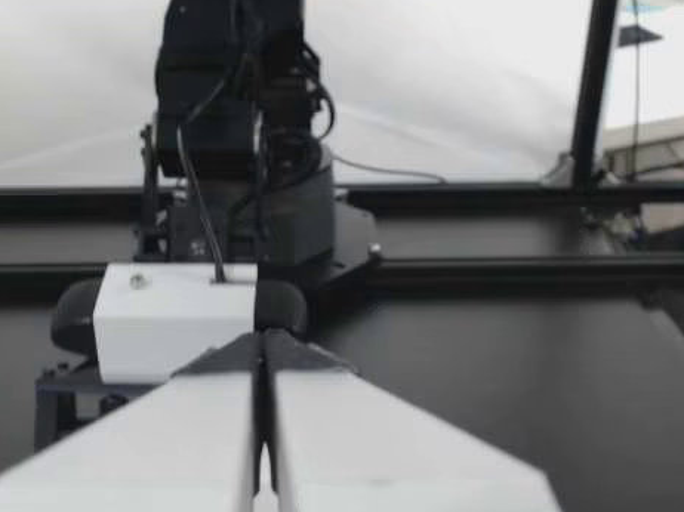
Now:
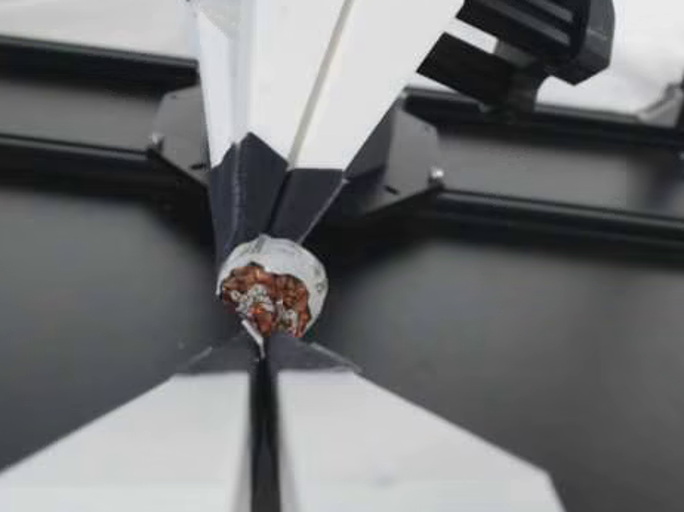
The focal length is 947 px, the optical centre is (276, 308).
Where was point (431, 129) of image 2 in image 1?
[369, 215]
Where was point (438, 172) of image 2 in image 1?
[376, 246]
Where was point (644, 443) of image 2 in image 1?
[558, 426]
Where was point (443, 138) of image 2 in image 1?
[382, 221]
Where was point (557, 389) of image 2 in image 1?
[487, 397]
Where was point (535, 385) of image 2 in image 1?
[470, 396]
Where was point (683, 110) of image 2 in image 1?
[575, 172]
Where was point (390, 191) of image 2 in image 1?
[339, 266]
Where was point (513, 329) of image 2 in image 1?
[449, 357]
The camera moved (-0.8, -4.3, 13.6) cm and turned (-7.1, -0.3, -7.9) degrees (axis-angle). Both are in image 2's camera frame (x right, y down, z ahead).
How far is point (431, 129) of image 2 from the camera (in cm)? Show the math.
Same point in image 1: (369, 215)
Lens distortion: small
With the camera's turn undone = (369, 215) rotated by (7.1, 0.3, 7.9) degrees = (396, 109)
Disparity in x = 396 - 431 = -35 px
Pixels from centre = 396 - 276 = 120 px
Depth = (focal length · move right - pixels from centre · move ahead) / disparity = (947 · (-0.8) - 120 · 13.6) / (-35) = (-757.6 - 1632) / (-35) = -2389.6 / (-35) = 68.3 cm
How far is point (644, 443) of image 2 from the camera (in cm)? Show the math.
Same point in image 1: (558, 426)
Lens distortion: small
With the camera's turn undone = (558, 426) rotated by (7.1, 0.3, 7.9) degrees = (550, 346)
Disparity in y = 346 - 443 = -97 px
Pixels from centre = 346 - 308 = 38 px
Depth = (focal length · move down - pixels from centre · move ahead) / disparity = (947 · (-4.3) - 38 · 13.6) / (-97) = (-4072.1 - 516.8) / (-97) = -4588.9 / (-97) = 47.3 cm
